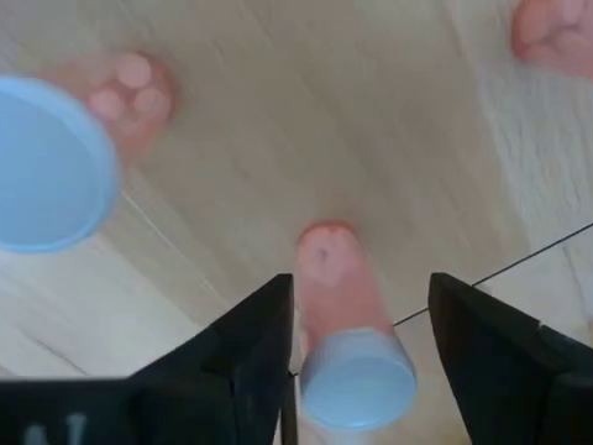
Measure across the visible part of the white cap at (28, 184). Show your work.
True size ~ 2.5 cm
Opposite edges: (28, 78), (28, 251)
Apparent size = 251 - 78 = 173 px
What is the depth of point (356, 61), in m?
0.112
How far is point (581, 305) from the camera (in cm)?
23.9
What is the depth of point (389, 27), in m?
0.109
